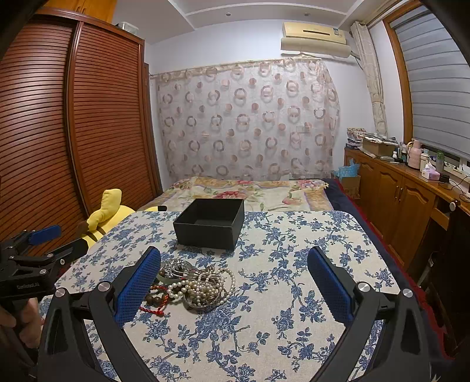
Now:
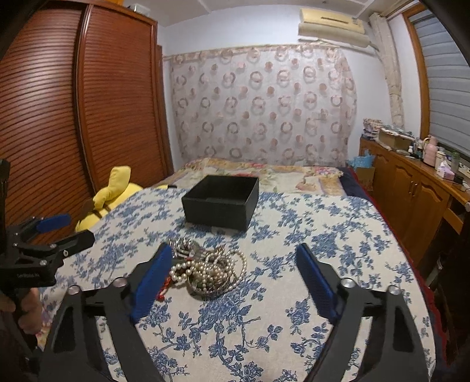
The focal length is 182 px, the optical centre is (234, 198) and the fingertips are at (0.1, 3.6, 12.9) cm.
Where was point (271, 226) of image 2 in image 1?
[257, 245]
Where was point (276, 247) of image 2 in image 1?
[261, 263]
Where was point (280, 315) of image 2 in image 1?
[267, 323]
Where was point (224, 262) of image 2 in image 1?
[215, 279]
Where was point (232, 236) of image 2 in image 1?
[221, 255]
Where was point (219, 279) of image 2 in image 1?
[211, 295]
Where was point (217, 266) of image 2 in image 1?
[209, 284]
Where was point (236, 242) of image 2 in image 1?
[225, 261]
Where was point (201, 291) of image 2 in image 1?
[196, 306]
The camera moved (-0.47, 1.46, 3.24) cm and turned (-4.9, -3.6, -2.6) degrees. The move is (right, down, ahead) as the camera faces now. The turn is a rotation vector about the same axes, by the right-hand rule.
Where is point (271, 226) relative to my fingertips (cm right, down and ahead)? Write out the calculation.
In image 1: (257, 245)
Lens distortion: small
With the camera's turn undone = (257, 245) rotated by (4.9, 3.6, 2.6) degrees = (266, 230)
Shift in x = 266 − 271 = -5 px, too small to triangulate
Estimated depth ≈ 33.2 cm
Right of the camera ≈ 7.1 cm
Down from the camera ≈ 5.4 cm
From the fingertips = (right, down, depth) − fingertips = (7.1, 5.4, 33.2) − (0.1, 3.6, 12.9) = (7.0, 1.8, 20.3) cm
If I closed now, would that point be between the fingertips? no
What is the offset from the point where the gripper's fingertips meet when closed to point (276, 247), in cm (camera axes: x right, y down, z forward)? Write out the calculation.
In image 1: (261, 263)
Lens distortion: small
With the camera's turn undone = (261, 263) rotated by (4.9, 3.6, 2.6) degrees = (269, 248)
Shift in x = 269 − 276 = -7 px, too small to triangulate
Estimated depth ≈ 28.3 cm
Right of the camera ≈ 6.9 cm
Down from the camera ≈ 8.0 cm
From the fingertips = (right, down, depth) − fingertips = (6.9, 8.0, 28.3) − (0.1, 3.6, 12.9) = (6.8, 4.4, 15.4) cm
If I closed now, would that point be between the fingertips? no
